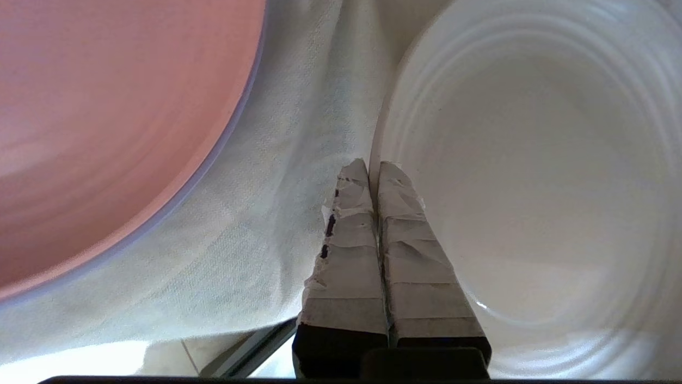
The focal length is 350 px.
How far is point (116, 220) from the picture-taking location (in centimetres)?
11.4

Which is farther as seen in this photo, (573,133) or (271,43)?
(573,133)

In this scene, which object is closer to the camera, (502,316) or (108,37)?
(108,37)

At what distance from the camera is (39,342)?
12.5cm

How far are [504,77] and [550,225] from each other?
0.276ft

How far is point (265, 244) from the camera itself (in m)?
0.145

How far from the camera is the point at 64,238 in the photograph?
11.2 centimetres

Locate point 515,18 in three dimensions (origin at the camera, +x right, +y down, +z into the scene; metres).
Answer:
(0.081, -0.080, 0.163)

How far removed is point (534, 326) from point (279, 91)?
0.581ft

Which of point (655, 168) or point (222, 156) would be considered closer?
point (222, 156)

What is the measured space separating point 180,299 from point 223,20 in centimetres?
10.3

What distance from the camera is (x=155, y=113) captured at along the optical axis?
0.119 meters

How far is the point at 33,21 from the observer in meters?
0.109

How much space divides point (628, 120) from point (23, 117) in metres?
0.269

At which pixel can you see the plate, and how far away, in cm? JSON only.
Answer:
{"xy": [537, 184], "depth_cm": 18.8}

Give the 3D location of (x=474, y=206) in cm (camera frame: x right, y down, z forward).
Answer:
(6.8, 0.7, 17.8)

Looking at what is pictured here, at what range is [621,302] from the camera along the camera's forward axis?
7.56 inches

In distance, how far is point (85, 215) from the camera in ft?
0.376
